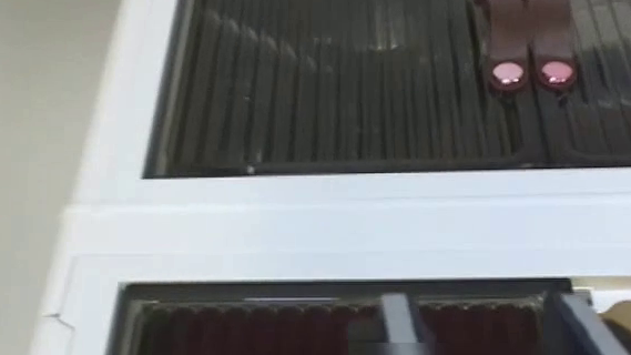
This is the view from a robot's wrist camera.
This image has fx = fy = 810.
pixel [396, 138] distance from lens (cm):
40
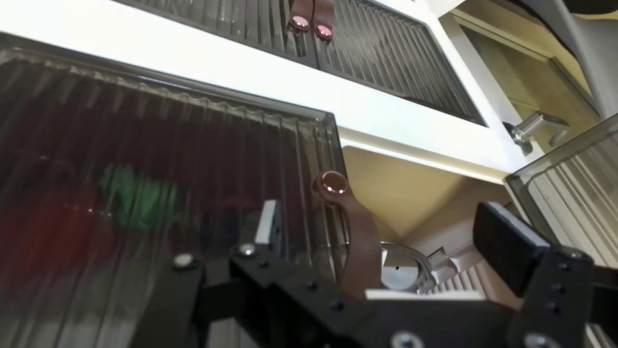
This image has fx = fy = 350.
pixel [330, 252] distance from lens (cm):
19
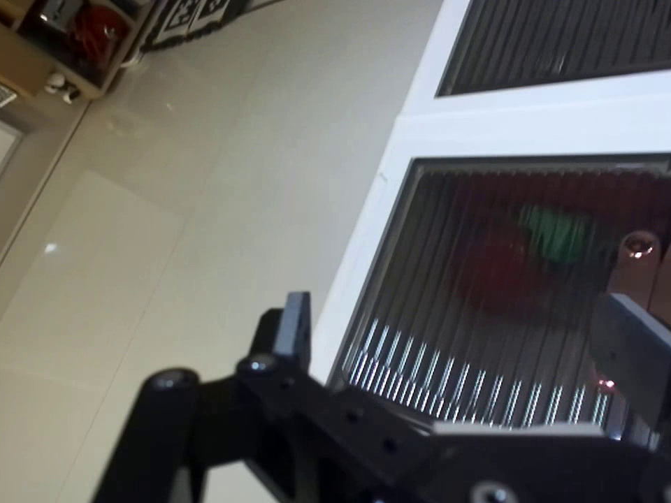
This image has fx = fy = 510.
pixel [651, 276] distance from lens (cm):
28
